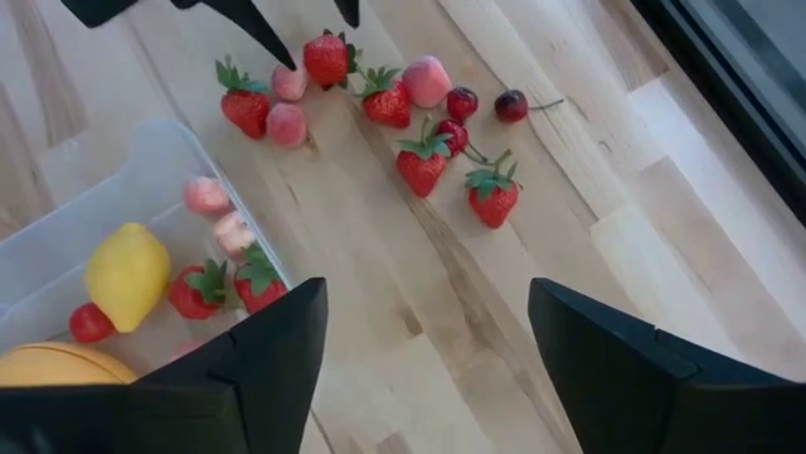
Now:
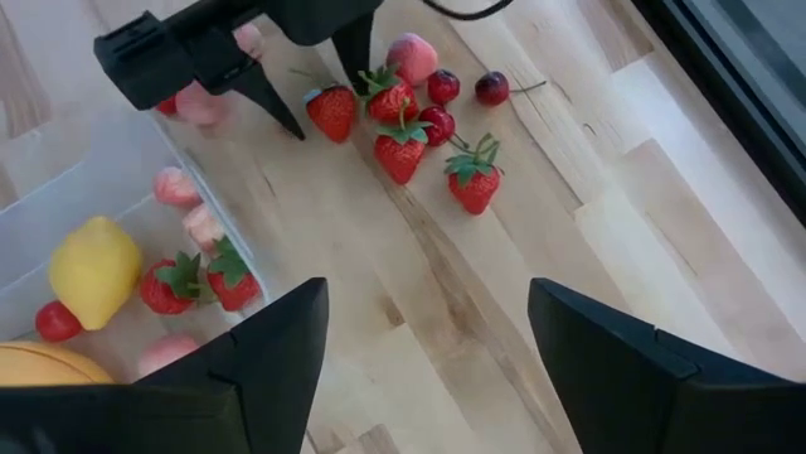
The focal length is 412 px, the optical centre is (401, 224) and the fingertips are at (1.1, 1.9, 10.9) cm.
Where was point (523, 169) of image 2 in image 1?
[541, 184]
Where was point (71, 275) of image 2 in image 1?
[104, 278]
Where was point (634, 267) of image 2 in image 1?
[648, 281]
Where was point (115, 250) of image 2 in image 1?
[146, 255]
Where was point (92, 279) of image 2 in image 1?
[124, 282]
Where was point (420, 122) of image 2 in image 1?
[439, 136]
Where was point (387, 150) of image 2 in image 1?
[409, 165]
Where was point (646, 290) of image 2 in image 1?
[660, 303]
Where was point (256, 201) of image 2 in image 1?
[280, 211]
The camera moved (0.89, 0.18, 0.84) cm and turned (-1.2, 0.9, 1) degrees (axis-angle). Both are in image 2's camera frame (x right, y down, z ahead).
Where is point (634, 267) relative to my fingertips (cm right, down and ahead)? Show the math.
In image 1: (648, 281)
Lens distortion: small
Corrected for the turn = (648, 281) rotated by (1.2, -0.9, -1) degrees = (640, 268)
Shift in x = 640 - 634 = 6 px, too small to triangulate
Estimated depth ≈ 27.4 cm
Right of the camera ≈ 15.7 cm
Down from the camera ≈ 2.9 cm
Offset = (right, down, depth) - fingertips = (15.7, 2.9, 27.4) - (1.1, 1.9, 10.9) = (14.6, 1.0, 16.5) cm
Between the fingers? no
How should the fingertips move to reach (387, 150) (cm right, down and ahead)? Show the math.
In image 1: (409, 165)
Lens distortion: small
Corrected for the turn = (409, 165) rotated by (1.2, -0.9, -1) degrees = (401, 156)
Shift in x = 401 - 387 = 14 px
Pixels from centre = 401 - 401 = 0 px
Depth = (focal length * move right - pixels from centre * move ahead) / shift = (412 * 0.89 - 0 * 0.84) / 14 = (366.68 - 0) / 14 = 366.68 / 14 = 26.2 cm
Right of the camera = (x - centre x) * depth / focal length = (387 - 401) * 26.2 / 412 = -0.9 cm
Down from the camera = (y - centre y) * depth / focal length = (150 - 224) * 26.2 / 412 = -4.7 cm
Offset = (right, down, depth) - fingertips = (-0.9, -4.7, 26.2) - (1.1, 1.9, 10.9) = (-2.0, -6.6, 15.3) cm
Between the fingers? no
